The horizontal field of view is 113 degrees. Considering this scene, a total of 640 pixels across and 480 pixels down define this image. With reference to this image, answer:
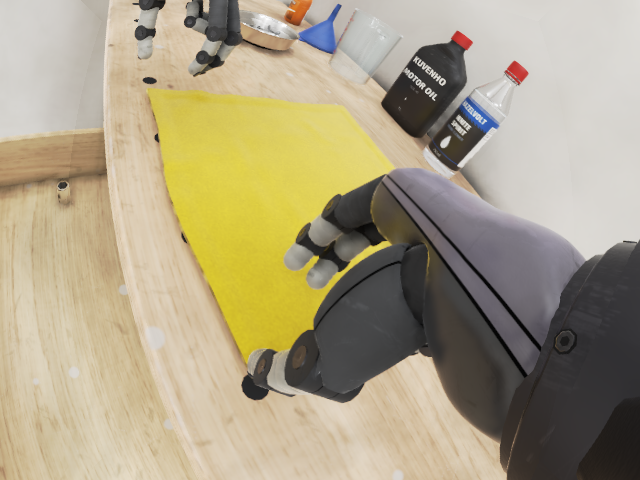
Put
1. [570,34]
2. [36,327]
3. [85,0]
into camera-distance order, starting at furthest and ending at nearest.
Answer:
1. [85,0]
2. [570,34]
3. [36,327]

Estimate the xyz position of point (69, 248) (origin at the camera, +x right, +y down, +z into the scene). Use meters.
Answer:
(-0.308, 0.010, 0.314)

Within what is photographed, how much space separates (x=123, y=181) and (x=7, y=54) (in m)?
1.281

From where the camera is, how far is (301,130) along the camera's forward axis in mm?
398

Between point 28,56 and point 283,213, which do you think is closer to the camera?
point 283,213

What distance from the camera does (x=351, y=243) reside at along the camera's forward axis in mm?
181

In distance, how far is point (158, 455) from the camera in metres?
0.241

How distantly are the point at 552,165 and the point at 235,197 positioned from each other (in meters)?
0.556

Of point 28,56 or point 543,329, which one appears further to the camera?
point 28,56

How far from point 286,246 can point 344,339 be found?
19.0 cm

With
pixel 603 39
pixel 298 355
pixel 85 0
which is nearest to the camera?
pixel 298 355

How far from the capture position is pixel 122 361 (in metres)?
0.280

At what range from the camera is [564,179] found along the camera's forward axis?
46.8 centimetres

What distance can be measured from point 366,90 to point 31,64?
1.277 meters

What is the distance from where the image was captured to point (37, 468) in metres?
0.164

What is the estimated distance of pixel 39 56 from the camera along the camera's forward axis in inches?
30.02

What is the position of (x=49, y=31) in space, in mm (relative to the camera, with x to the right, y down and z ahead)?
(-1003, -773, 715)

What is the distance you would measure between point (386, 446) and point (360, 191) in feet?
0.602

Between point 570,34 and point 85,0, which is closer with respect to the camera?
point 570,34

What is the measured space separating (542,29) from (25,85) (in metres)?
1.675

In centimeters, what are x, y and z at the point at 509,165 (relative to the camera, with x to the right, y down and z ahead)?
(37.3, -14.7, 55.0)

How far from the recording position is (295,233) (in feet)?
0.924

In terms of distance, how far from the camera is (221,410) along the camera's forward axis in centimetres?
16.8
